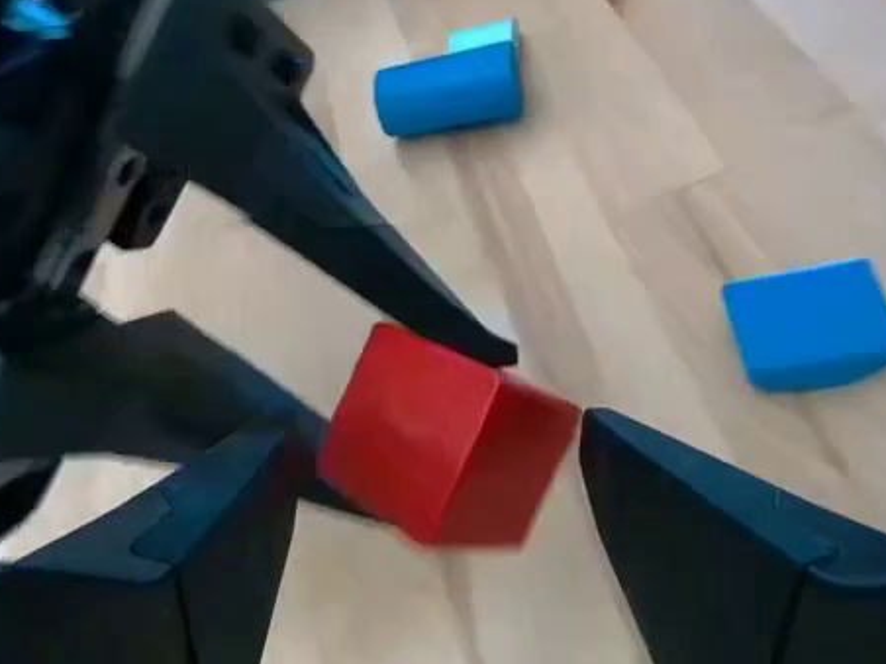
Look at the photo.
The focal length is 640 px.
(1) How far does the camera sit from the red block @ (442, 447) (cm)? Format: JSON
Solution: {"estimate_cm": 9.3}
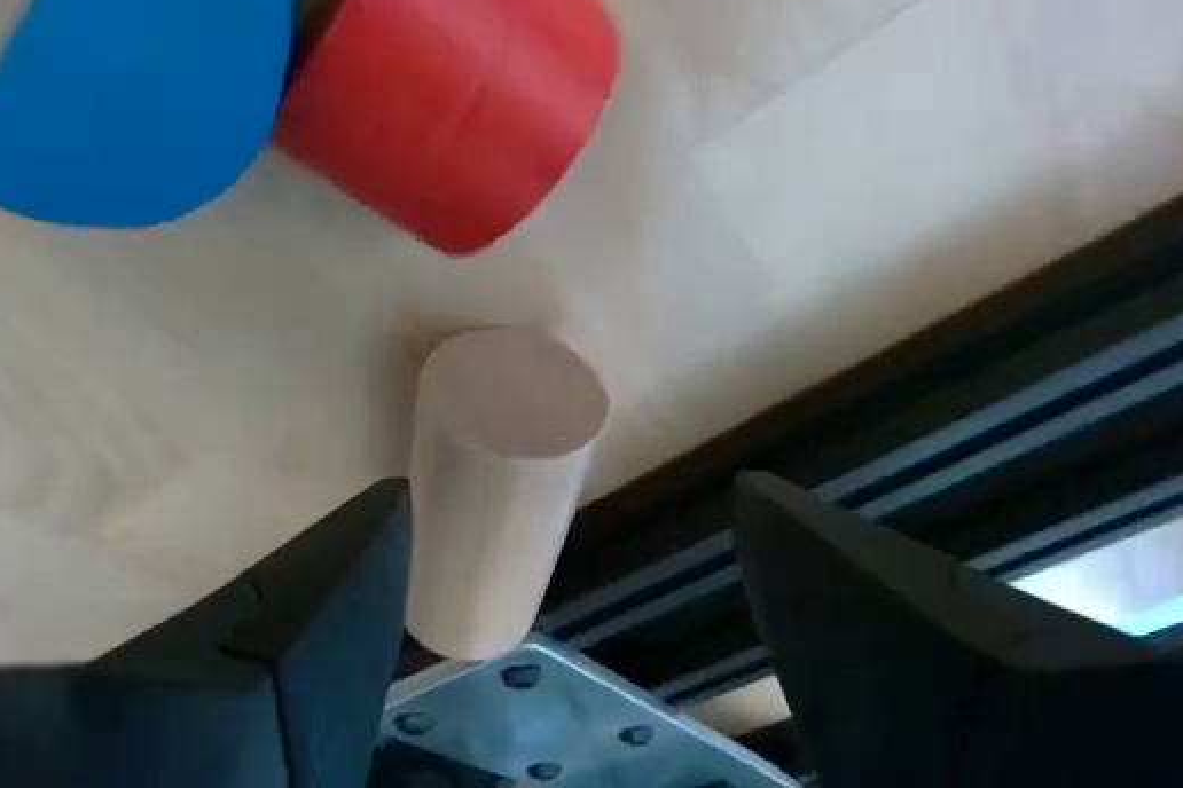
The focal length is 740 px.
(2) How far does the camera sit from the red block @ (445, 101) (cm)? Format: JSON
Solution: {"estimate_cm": 7.5}
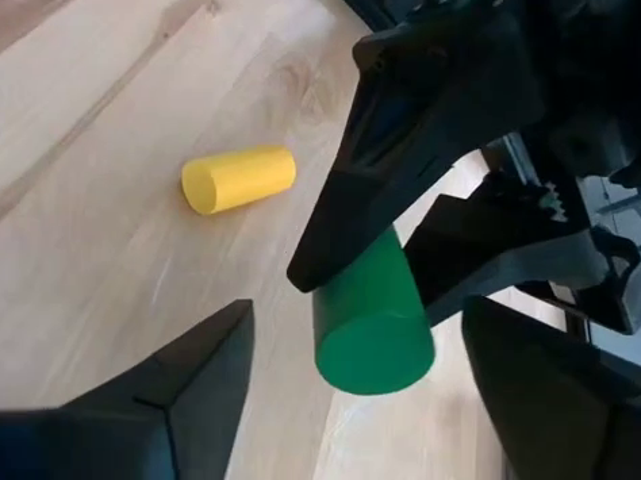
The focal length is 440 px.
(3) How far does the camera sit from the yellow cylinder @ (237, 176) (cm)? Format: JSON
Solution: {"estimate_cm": 23.3}
